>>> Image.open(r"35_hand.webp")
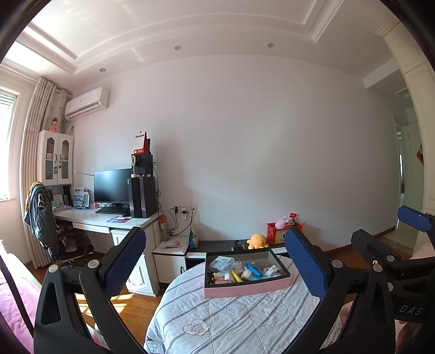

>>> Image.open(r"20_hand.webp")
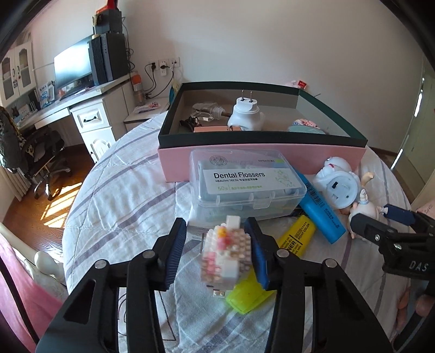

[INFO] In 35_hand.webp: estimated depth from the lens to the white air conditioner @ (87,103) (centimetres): 158
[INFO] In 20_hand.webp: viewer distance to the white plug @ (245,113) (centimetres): 21
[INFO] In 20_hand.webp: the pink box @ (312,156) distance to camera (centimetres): 17
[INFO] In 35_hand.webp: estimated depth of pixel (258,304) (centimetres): 38
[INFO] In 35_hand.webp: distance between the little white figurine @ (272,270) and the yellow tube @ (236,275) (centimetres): 12
